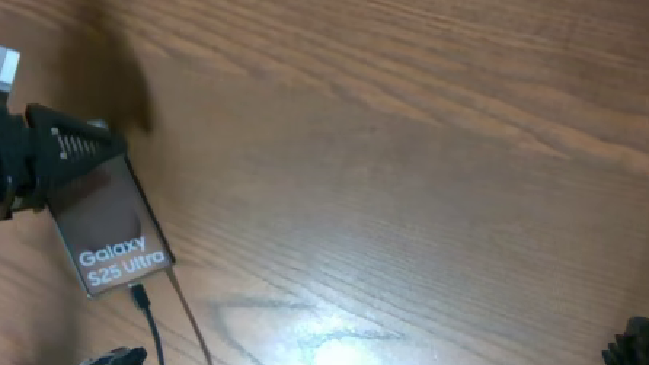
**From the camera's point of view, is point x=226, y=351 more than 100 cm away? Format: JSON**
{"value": false}

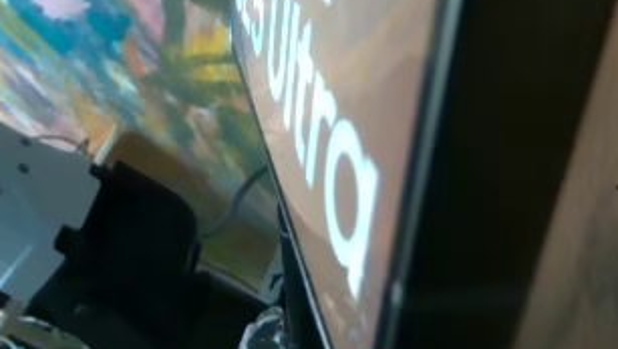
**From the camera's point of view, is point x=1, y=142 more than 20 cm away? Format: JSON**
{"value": true}

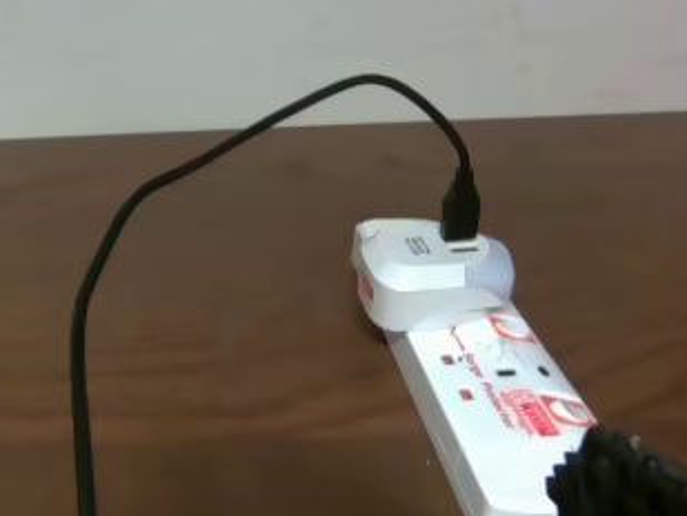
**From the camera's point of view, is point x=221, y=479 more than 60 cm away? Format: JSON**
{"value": false}

